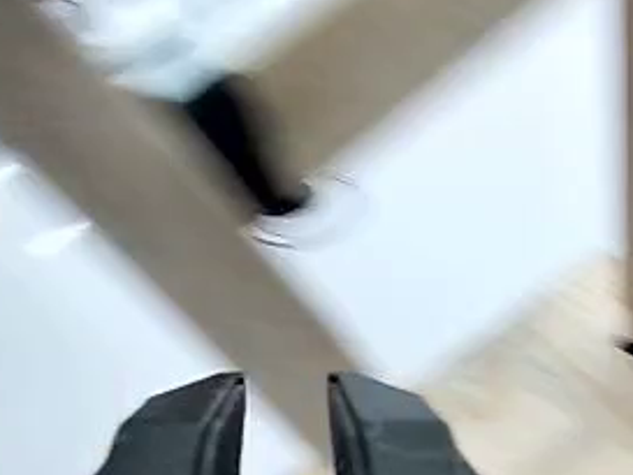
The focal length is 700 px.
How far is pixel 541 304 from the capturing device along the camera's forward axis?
8.84 inches

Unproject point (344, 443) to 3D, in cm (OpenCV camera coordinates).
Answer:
(0.3, 2.3, 7.7)

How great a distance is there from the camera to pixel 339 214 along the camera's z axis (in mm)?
358

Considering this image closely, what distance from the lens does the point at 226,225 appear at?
117 mm

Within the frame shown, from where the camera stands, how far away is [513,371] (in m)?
0.20

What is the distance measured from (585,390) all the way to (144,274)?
13.1 cm

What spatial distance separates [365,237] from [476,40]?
208mm

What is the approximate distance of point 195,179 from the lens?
0.11 metres

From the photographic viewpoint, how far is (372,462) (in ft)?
0.23

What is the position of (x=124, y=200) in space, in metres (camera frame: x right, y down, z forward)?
(-0.031, -0.006, 0.112)

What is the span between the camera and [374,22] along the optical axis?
4.79 inches

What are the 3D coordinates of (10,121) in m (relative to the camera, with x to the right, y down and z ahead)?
(-0.045, -0.017, 0.104)

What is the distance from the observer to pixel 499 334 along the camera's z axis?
0.719ft

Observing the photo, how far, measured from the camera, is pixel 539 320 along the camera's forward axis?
0.719ft
